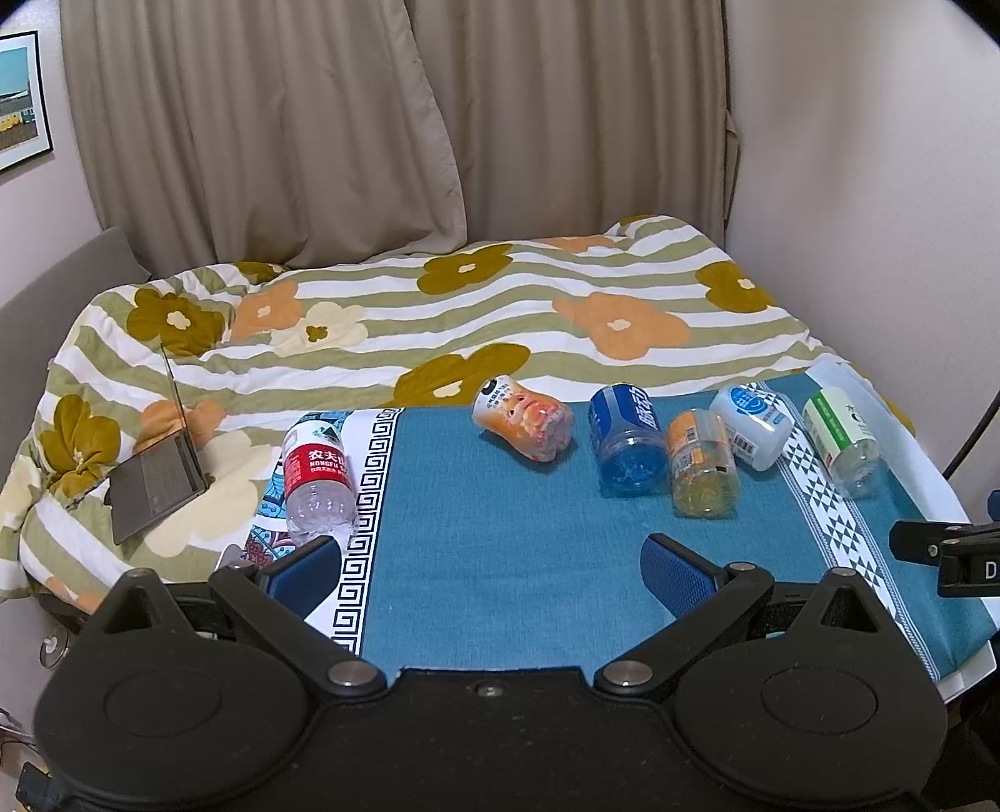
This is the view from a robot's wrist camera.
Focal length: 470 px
Facing the camera, which way do I nudge the white bottle at <754, 425> so it gets nearer the orange-label bottle at <525, 420>, my right or left?
Right
If the photo is rotated 180 degrees, on which side of the amber bottle at <704, 464> does the orange-label bottle at <525, 420> appear, left or right?
Right
